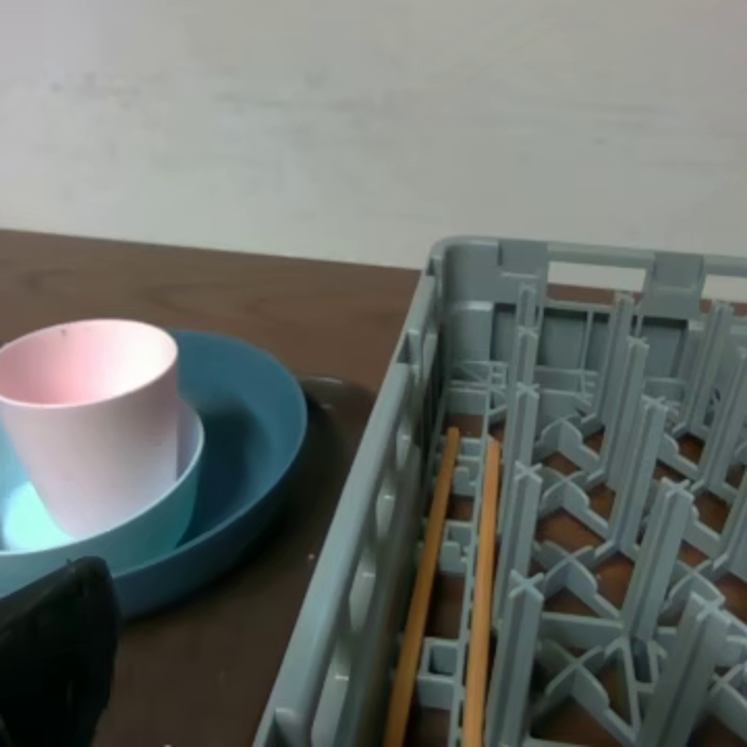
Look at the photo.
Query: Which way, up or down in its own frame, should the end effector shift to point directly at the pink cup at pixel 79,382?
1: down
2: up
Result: 1
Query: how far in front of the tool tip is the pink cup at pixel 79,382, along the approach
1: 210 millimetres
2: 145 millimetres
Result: 1
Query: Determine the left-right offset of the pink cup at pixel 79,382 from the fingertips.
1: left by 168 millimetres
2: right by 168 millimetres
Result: 1
